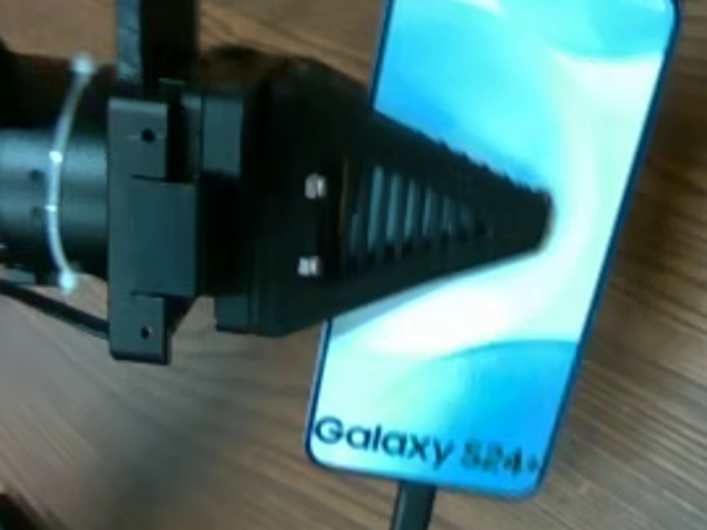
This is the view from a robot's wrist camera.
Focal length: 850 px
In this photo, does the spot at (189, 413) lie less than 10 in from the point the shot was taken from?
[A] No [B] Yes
A
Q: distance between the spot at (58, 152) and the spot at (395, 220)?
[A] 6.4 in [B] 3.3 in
B
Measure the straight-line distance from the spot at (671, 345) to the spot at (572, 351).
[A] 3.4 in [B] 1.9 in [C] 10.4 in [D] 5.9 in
A
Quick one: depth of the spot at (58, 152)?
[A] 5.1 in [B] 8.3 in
B
